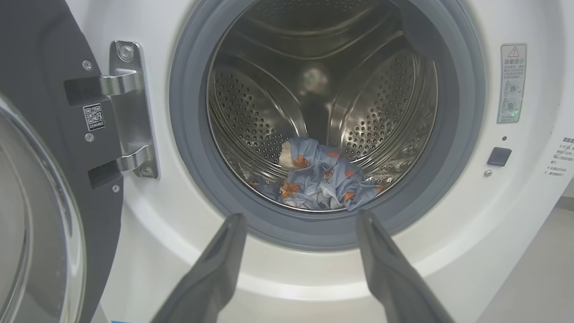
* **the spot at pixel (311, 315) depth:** 400 mm.
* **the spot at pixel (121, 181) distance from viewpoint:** 275 mm.
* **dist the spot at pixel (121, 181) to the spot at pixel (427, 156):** 340 mm.
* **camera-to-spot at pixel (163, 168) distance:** 317 mm.
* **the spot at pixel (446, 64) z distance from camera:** 263 mm.
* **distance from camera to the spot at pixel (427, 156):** 330 mm.
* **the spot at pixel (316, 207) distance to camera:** 434 mm.
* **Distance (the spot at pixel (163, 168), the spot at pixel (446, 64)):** 319 mm.
